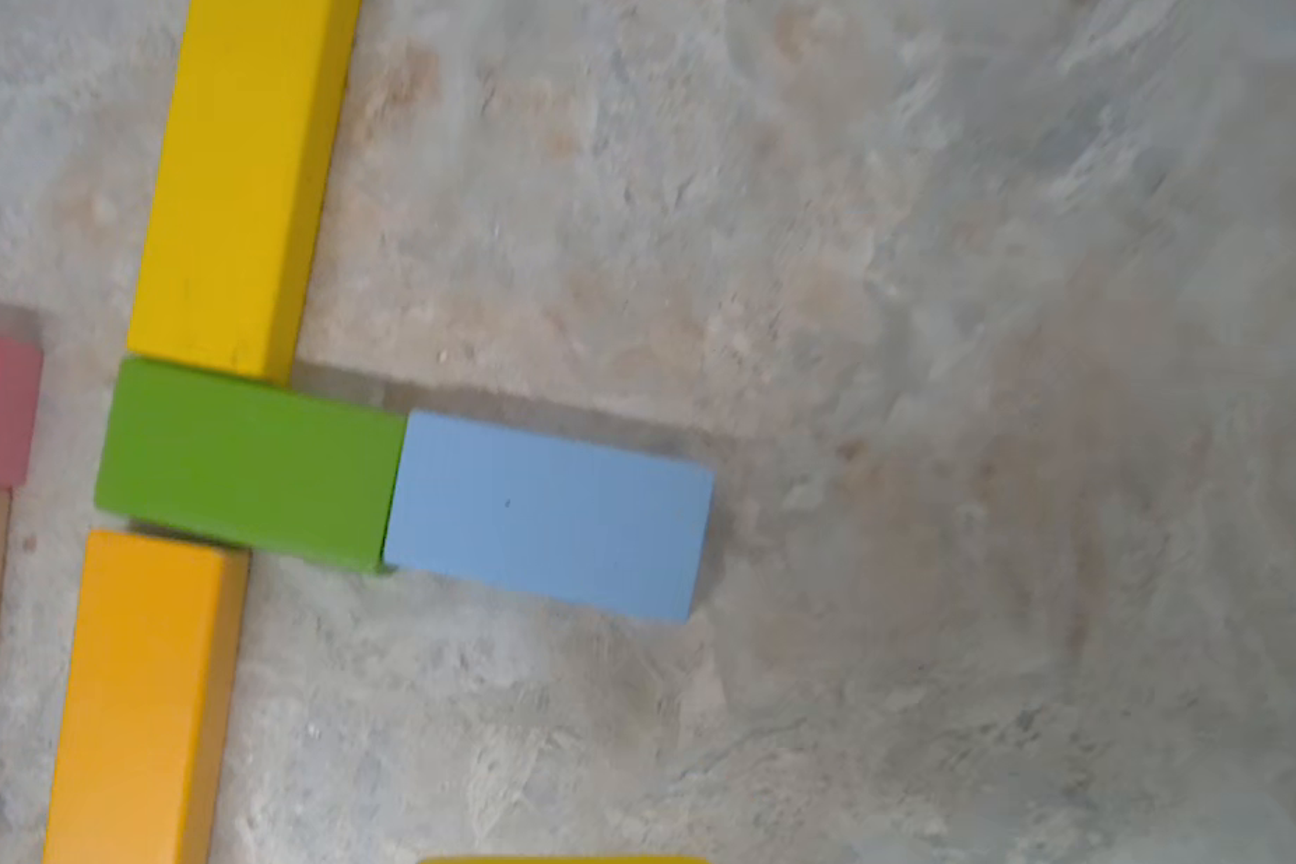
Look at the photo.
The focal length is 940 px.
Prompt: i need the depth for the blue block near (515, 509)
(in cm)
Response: 18 cm

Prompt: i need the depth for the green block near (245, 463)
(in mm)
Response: 191 mm

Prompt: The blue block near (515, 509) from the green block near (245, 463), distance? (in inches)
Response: 2 in

